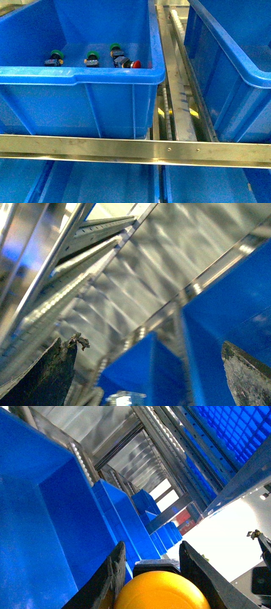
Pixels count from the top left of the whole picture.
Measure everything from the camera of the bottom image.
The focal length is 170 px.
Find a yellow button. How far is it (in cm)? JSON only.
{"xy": [163, 592], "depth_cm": 6.3}
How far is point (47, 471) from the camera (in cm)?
55.3
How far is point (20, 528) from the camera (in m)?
0.441
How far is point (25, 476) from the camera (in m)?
0.524
